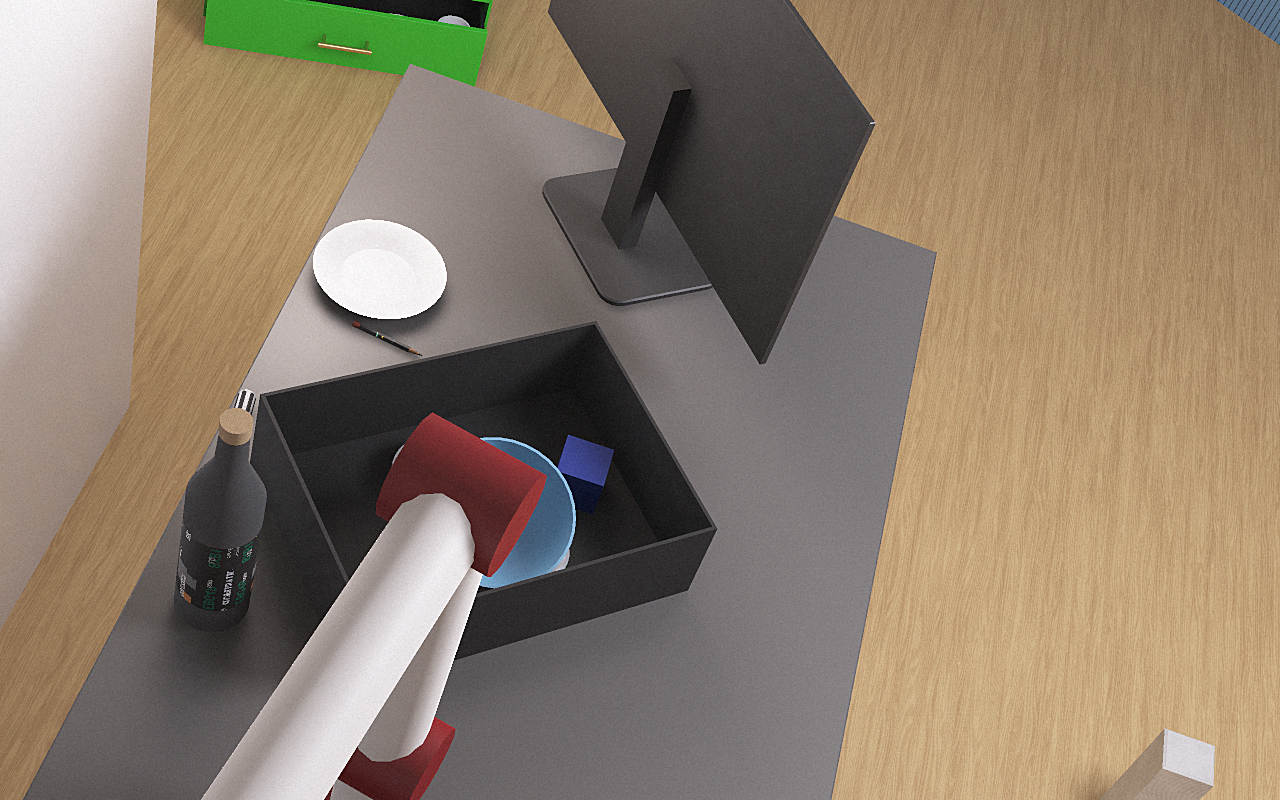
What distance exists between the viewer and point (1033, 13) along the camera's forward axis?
15.180ft

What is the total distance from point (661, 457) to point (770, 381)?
29.8 cm

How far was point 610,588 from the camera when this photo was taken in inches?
79.19

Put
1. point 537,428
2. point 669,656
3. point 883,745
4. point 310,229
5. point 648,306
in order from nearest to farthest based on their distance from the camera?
1. point 669,656
2. point 537,428
3. point 648,306
4. point 883,745
5. point 310,229

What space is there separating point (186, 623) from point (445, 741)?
1.262ft

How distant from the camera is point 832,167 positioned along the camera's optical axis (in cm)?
198.8

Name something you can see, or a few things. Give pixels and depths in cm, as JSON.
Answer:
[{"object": "bottle", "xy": [221, 532], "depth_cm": 179.4}, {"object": "plate", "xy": [379, 269], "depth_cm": 228.7}]

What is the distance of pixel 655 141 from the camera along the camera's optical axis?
7.414 ft

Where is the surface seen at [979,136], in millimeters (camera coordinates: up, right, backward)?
(592, 763, -4274)

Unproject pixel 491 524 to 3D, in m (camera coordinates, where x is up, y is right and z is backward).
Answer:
(-0.090, -0.108, -1.380)

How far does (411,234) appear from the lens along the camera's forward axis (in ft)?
7.605

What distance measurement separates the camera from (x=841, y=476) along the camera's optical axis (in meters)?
2.266

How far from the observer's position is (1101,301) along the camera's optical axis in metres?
4.024

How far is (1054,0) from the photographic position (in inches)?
184.40

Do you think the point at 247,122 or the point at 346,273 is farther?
the point at 247,122

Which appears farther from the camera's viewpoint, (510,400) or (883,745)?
(883,745)

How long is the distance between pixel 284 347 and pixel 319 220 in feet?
4.849

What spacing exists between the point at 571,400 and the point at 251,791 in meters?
1.055
